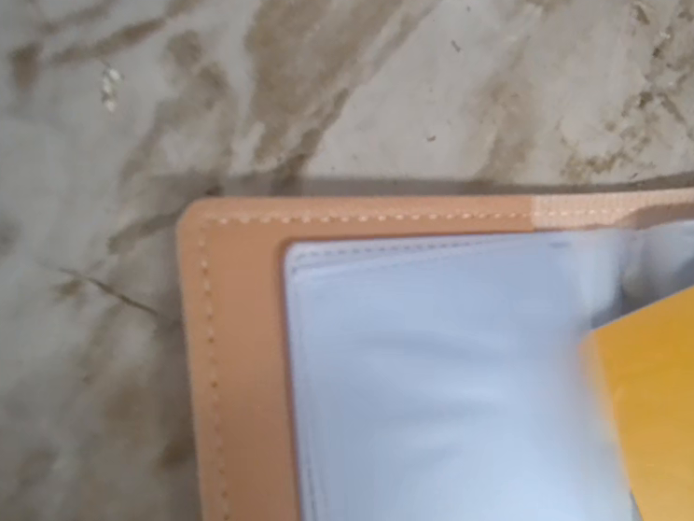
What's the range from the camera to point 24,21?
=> 4.0 in
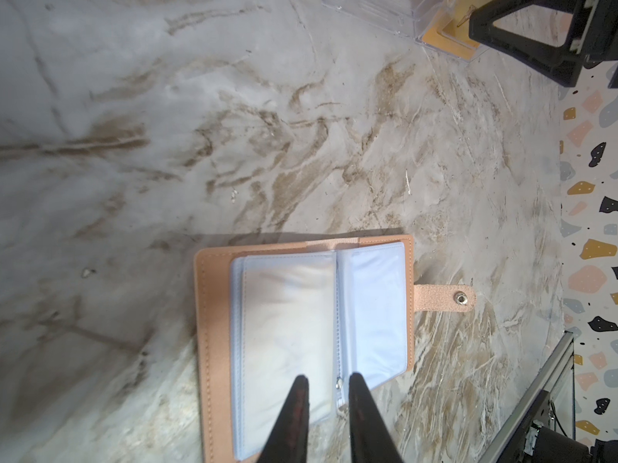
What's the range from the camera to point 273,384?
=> 5.4 in
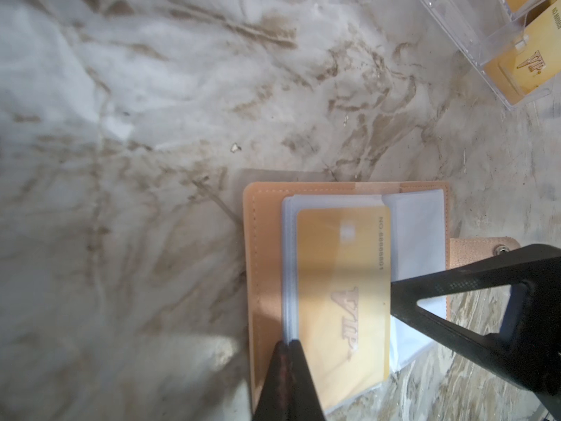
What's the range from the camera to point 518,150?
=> 11.0 in
